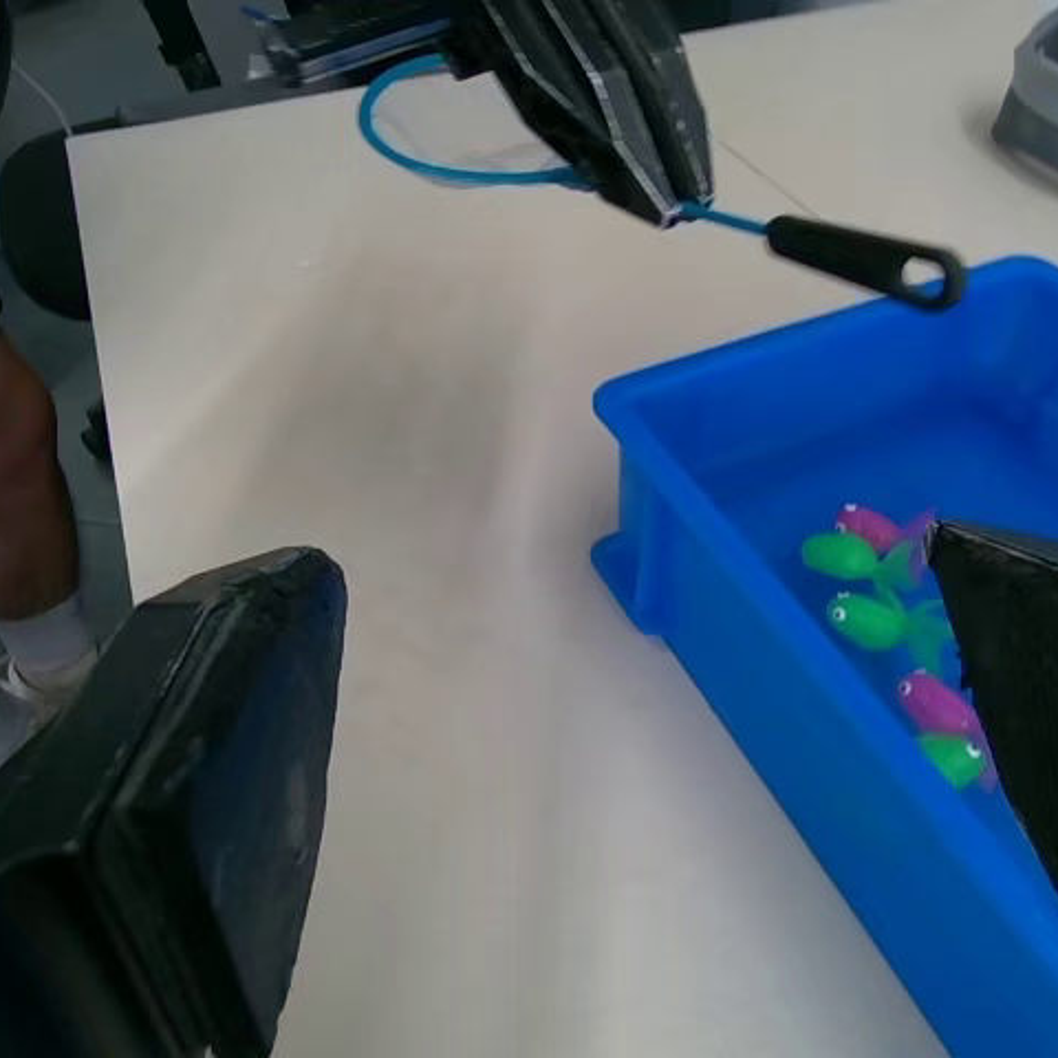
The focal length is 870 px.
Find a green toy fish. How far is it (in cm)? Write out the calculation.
Location: (840, 556)
Edge pixels: (800, 554), (916, 571)
Size in the image = sqrt((916 - 800)**2 + (571 - 554)**2) = 117 px
Real size ~ 3.7 cm
Depth = focal length * real size / size in the image = 870 * 3.7 / 117 = 27.5 cm
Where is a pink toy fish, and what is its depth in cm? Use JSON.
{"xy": [937, 710], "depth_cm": 25.0}
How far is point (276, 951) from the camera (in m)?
0.068
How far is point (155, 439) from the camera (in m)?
0.356
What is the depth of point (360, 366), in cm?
38.9
